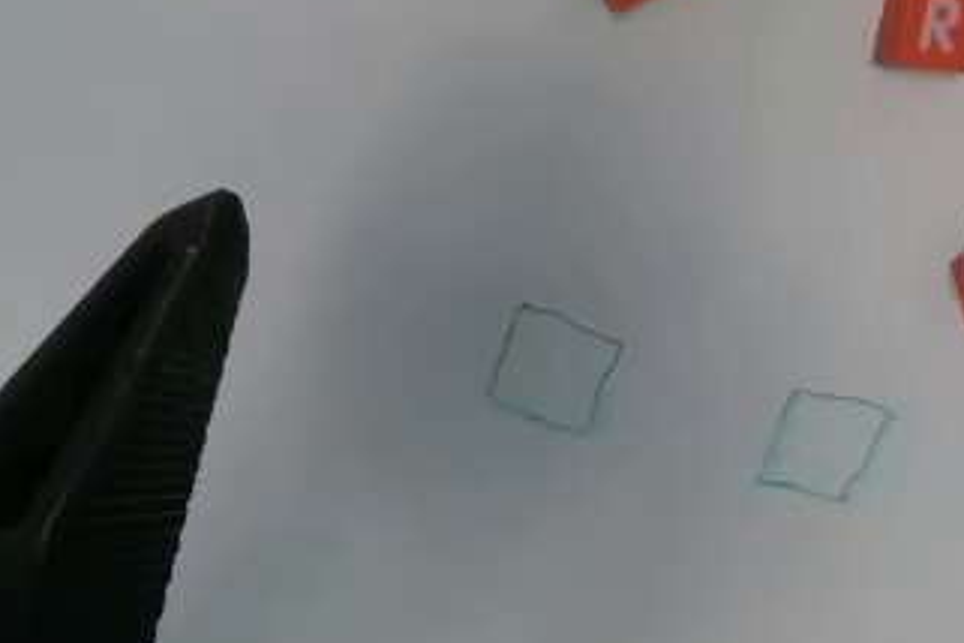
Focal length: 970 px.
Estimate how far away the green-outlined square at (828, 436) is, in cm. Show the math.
Actual size ≈ 4.0 cm
Edge pixels: (808, 494), (843, 398)
Size in pixels = √((843 - 808)² + (494 - 398)²) = 102 px
Depth = focal length × actual size / size in pixels = 970 × 4.0 / 102 = 38.0 cm
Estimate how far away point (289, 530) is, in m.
0.335
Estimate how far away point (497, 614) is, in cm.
35.8
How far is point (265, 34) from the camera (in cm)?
29.3
